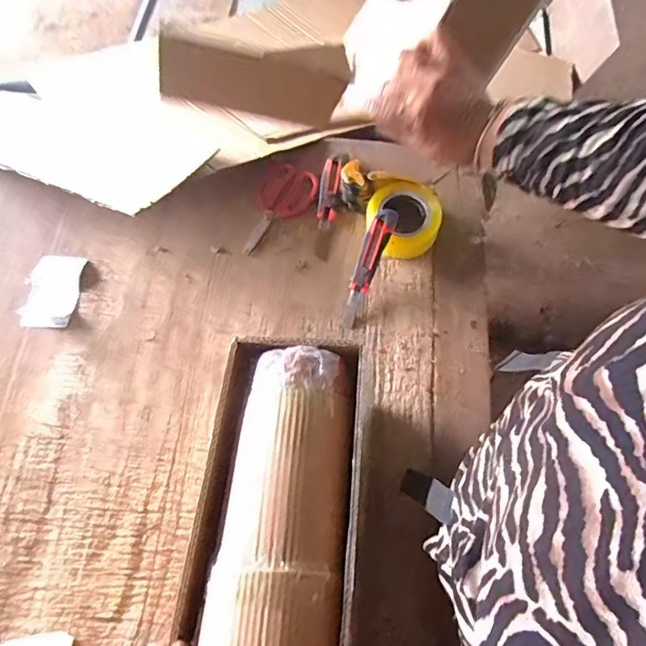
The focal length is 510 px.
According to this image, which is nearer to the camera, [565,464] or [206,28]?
[565,464]

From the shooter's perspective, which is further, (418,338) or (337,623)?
(418,338)

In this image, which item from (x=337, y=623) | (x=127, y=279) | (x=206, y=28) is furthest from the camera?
(x=206, y=28)

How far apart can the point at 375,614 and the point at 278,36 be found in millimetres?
1297

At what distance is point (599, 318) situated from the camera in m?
1.296

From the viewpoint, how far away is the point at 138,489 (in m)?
0.732

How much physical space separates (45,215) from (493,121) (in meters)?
0.770

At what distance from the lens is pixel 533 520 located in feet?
0.773

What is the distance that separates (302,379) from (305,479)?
0.100 metres

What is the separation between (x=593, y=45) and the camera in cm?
114.8

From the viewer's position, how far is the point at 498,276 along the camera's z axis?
1.539 metres

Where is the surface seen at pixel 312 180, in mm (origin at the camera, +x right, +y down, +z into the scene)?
(-17, -243, 895)

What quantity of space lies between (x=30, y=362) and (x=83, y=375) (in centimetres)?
8.5

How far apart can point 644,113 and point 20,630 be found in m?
0.879

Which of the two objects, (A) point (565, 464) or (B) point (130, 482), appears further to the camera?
(B) point (130, 482)

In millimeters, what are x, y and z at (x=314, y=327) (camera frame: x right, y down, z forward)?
(-13, 9, 811)

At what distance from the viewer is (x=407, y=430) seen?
2.432ft

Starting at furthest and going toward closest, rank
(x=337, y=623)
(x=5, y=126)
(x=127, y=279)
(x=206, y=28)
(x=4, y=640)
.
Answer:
(x=206, y=28) > (x=5, y=126) > (x=127, y=279) > (x=4, y=640) > (x=337, y=623)

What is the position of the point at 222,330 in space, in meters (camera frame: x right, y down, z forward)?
(-0.159, 0.014, 0.821)

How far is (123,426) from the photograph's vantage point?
0.764 metres

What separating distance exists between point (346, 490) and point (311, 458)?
5.0cm

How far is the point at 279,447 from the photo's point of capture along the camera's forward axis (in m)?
0.516

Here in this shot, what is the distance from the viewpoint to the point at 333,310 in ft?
2.694
